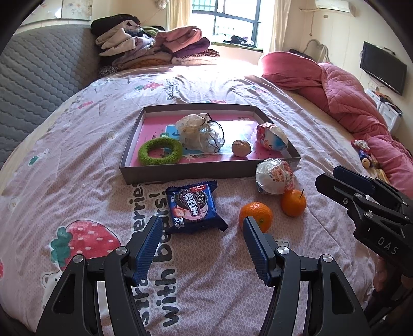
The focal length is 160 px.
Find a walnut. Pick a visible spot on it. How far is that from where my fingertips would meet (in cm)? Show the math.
Where the fingertips would meet: at (203, 219), depth ≈ 13.1 cm
Walnut: at (240, 148), depth ≈ 26.3 cm
Ahead = object depth - fingertip depth = 26.3 - 13.1 = 13.2 cm
Right of the fingertips ≈ 6.3 cm
Down from the fingertips ≈ -8.4 cm
Total distance = √(ahead² + right² + down²) = √(13.2² + 6.3² + (-8.4)²) = 16.9 cm
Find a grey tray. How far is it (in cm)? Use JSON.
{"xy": [206, 173], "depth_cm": 23.4}
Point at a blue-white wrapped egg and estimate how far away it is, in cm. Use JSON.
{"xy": [272, 137], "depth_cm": 26.4}
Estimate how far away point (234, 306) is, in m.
0.123
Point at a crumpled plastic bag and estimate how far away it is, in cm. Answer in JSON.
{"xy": [201, 132], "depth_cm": 27.4}
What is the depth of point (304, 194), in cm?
22.6
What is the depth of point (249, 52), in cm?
212.5
